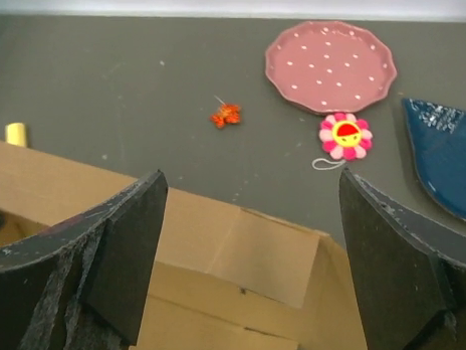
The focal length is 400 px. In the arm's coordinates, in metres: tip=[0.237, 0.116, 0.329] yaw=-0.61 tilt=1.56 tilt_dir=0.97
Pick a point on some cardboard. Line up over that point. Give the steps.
Cardboard: at (254, 268)
Spot straight below the gripper: (261, 271)
Offset right in the image ≈ -0.004 m
Offset up in the image ≈ 0.002 m
Image right, in the arm's axes = (cos(yaw), sin(yaw)) = (cos(-0.61), sin(-0.61)) = (0.820, -0.573)
Image up, in the arm's axes = (-sin(yaw), cos(yaw)) = (0.573, 0.820)
Move = offset right · image right + offset up · image up = -0.004 · (0.820, -0.573) + 0.002 · (0.573, 0.820) = (-0.002, 0.004) m
New position = tip + move = (0.237, 0.116) + (-0.002, 0.004) = (0.235, 0.120) m
Length of the move = √((-0.002)² + 0.004²) = 0.004 m
Lined up already (within 0.02 m)? 0.004 < 0.02, so yes
